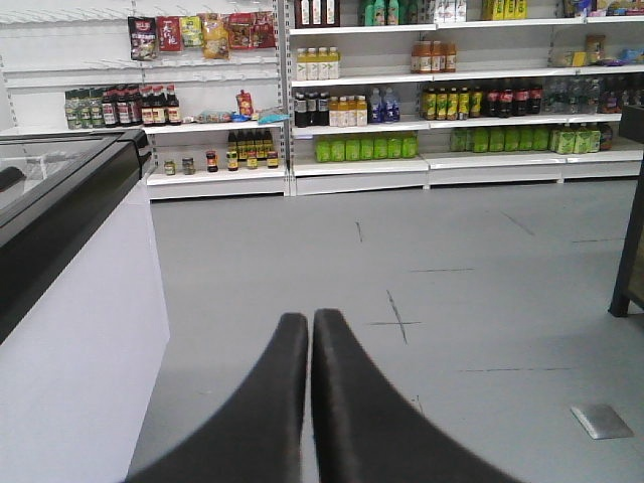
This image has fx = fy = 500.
Q1. Looking at this photo, what's the depth of the black divider at (372,438) (centimeters)? A rough figure will do.
A1. Looks like 7 cm.

